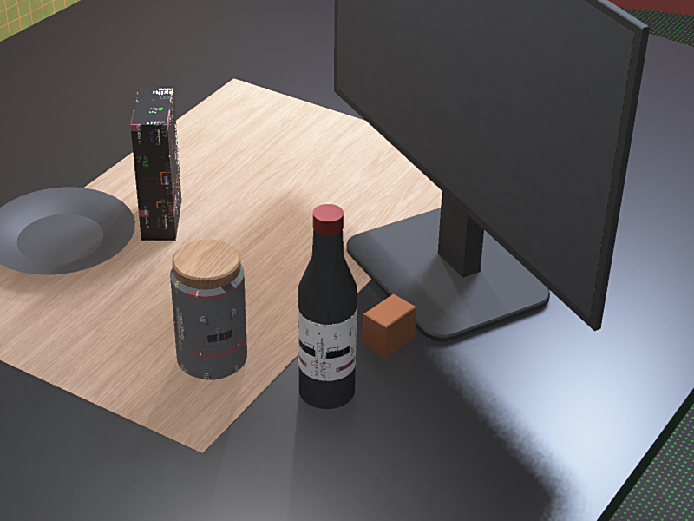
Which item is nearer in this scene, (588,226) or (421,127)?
(588,226)

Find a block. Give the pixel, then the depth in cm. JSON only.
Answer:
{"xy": [389, 326], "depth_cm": 147.9}

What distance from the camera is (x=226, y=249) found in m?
1.42

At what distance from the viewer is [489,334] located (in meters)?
1.54

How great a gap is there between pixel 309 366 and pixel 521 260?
0.26 meters

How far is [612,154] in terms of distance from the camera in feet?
4.12

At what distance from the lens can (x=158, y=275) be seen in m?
1.61

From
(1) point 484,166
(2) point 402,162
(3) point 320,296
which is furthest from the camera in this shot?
(2) point 402,162

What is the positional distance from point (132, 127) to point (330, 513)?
0.53 m

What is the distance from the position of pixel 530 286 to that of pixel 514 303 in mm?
38

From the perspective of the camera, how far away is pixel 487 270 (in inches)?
63.62

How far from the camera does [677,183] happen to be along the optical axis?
5.879 feet

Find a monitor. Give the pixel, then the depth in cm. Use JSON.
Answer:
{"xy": [496, 149], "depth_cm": 143.5}

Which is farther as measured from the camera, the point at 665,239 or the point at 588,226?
the point at 665,239

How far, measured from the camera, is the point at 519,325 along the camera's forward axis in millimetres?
1553

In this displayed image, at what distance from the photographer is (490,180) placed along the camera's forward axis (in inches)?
57.62

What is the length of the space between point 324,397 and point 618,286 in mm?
409

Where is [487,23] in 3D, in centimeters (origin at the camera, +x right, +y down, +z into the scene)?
(14.2, -24.0, 138.1)

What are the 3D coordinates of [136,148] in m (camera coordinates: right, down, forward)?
(-0.245, -0.130, 1.591)
